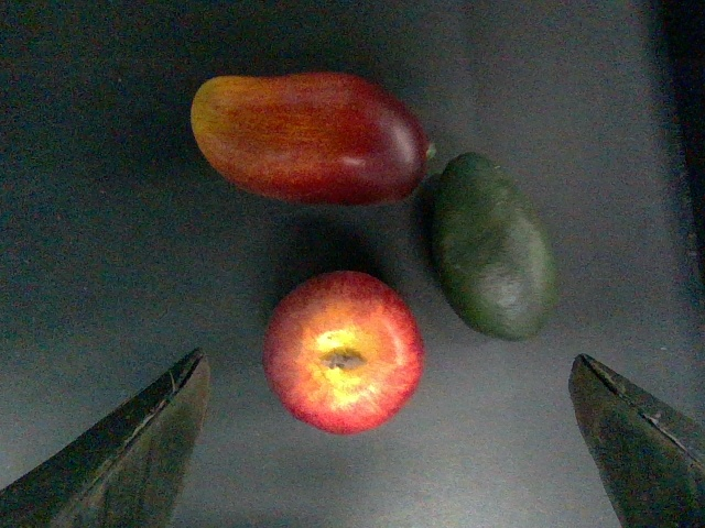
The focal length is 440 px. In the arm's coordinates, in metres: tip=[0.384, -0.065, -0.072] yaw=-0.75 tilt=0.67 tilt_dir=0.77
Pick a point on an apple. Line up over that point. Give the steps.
Apple: at (344, 352)
Going straight down, the gripper lands at: (361, 352)
Error right in the picture ≈ -0.007 m
Error up in the picture ≈ 0.000 m
Picture right, in the arm's axes = (cos(yaw), sin(yaw)) = (cos(-0.75), sin(-0.75)) = (0.732, -0.682)
Picture up, in the arm's axes = (-sin(yaw), cos(yaw)) = (0.682, 0.732)
Move = error right × picture right + error up × picture up = -0.007 × (0.732, -0.682) + 0.000 × (0.682, 0.732) = (-0.005, 0.005) m
New position = tip + move = (0.384, -0.065) + (-0.005, 0.005) = (0.379, -0.060) m
Length of the move = √((-0.005)² + 0.005²) = 0.007 m
Lined up before the move (within 0.02 m)? 0.007 < 0.02, so yes
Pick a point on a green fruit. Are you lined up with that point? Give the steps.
Green fruit: at (492, 245)
Going straight down, the gripper lands at: (361, 352)
Error right in the picture ≈ 0.060 m
Error up in the picture ≈ 0.049 m
Picture right, in the arm's axes = (cos(yaw), sin(yaw)) = (cos(-0.75), sin(-0.75)) = (0.732, -0.682)
Picture up, in the arm's axes = (-sin(yaw), cos(yaw)) = (0.682, 0.732)
Move = error right × picture right + error up × picture up = 0.060 × (0.732, -0.682) + 0.049 × (0.682, 0.732) = (0.077, -0.005) m
New position = tip + move = (0.384, -0.065) + (0.077, -0.005) = (0.461, -0.070) m
Length of the move = √(0.077² + (-0.005)²) = 0.077 m
Lined up (within 0.02 m)? 0.077 ≥ 0.02, so no
